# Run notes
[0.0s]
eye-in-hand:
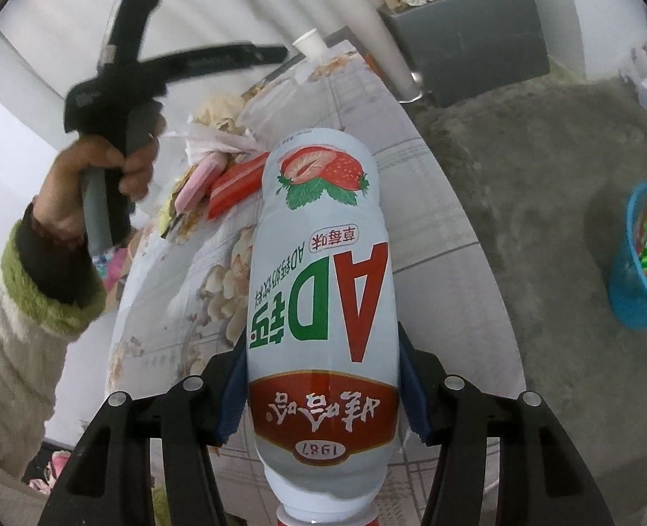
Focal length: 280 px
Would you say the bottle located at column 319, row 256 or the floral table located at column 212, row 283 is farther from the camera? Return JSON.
{"result": "floral table"}
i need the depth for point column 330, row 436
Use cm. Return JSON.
{"result_cm": 7.3}
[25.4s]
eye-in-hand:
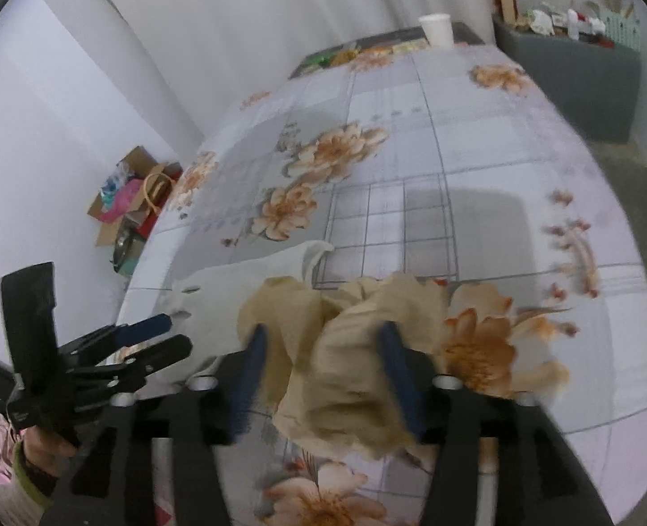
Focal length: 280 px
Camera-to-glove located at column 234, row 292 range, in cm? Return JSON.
{"result_cm": 20.5}
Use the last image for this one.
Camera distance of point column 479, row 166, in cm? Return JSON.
{"result_cm": 16.9}
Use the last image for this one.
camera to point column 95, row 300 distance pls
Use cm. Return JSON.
{"result_cm": 99.7}
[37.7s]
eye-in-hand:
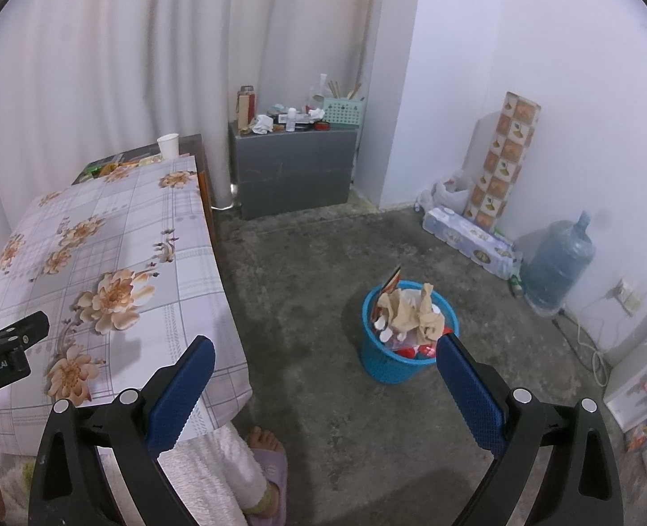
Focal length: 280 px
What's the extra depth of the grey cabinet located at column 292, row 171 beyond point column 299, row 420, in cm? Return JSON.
{"result_cm": 55.8}
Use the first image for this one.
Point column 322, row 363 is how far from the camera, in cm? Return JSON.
{"result_cm": 8.0}
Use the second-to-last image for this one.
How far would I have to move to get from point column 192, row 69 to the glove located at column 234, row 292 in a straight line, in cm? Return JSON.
{"result_cm": 106.0}
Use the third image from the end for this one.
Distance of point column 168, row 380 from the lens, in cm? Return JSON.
{"result_cm": 24.2}
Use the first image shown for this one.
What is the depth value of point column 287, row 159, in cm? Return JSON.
{"result_cm": 12.9}
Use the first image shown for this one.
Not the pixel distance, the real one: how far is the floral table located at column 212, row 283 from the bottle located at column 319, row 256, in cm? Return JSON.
{"result_cm": 19.7}
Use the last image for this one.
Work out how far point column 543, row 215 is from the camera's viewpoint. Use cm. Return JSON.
{"result_cm": 105.6}
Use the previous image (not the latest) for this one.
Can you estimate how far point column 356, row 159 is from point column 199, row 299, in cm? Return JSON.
{"result_cm": 17.9}
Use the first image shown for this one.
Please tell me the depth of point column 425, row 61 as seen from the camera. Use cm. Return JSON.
{"result_cm": 71.2}
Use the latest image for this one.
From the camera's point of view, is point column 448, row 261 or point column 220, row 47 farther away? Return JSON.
{"result": "point column 448, row 261"}
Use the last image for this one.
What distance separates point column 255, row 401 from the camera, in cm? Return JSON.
{"result_cm": 62.0}
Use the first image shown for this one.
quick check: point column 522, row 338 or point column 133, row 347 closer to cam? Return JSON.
{"result": "point column 133, row 347"}
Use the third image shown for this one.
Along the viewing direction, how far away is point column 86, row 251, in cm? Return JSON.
{"result_cm": 31.6}
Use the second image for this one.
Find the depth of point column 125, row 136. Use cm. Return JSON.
{"result_cm": 92.7}
